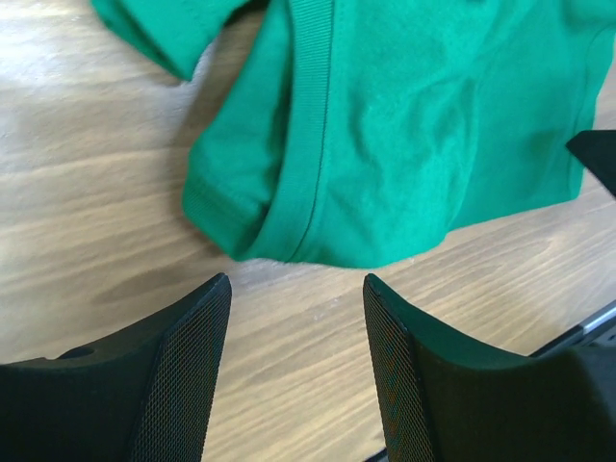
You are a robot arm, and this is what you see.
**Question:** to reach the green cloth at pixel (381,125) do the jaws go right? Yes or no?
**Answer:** yes

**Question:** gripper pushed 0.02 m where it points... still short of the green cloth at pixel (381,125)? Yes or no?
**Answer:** yes

